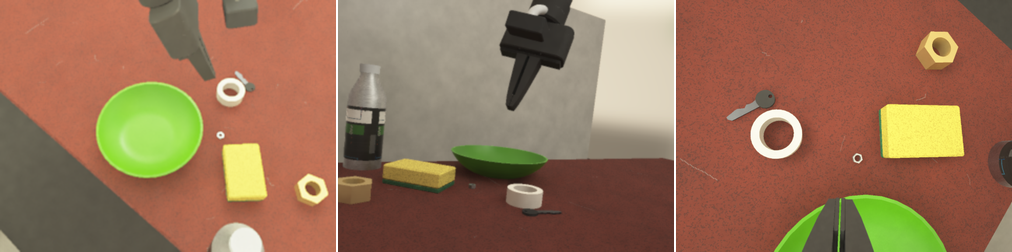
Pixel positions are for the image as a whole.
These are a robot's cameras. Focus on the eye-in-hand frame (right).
1. I'd like to know which is nearer the camera: the key at (758, 103) or the spot at (967, 60).
the key at (758, 103)
2. I'd like to know which is nearer the camera: the spot at (727, 245) or the spot at (983, 64).
the spot at (727, 245)
3. What depth would a depth sensor at the camera report for the nut at (859, 160)? Use centimetres. Round it.
approximately 22cm
4. Kindly provide the distance between the key at (758, 103) and the spot at (891, 193). Use centimetres. Round it.
approximately 17cm
